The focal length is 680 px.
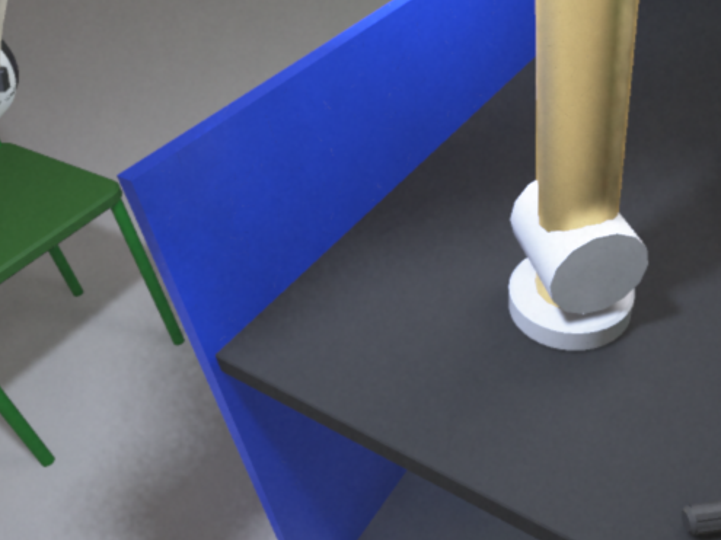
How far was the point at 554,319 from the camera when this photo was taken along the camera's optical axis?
70.6 cm

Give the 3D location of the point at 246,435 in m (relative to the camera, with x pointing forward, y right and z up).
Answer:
(0.884, -0.140, -0.210)

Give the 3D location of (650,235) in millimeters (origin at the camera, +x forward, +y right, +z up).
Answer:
(835, 369, 44)

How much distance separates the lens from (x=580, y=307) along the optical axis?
2.235 feet

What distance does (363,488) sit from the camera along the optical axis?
1229mm

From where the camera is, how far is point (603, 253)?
0.64 m

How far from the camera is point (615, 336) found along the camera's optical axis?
2.335 feet

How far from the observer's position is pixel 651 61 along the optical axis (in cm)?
117.1

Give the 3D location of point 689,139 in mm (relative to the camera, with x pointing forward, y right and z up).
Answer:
(981, 495, 196)

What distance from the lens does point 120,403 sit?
63.47 inches

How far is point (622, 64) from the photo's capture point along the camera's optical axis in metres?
0.53

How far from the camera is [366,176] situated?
91.3 centimetres
